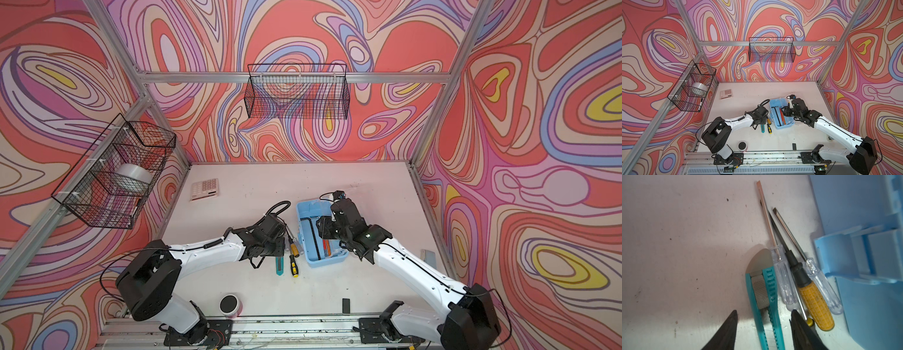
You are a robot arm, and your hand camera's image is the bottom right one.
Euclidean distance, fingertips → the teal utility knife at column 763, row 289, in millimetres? Roughly 25 mm.
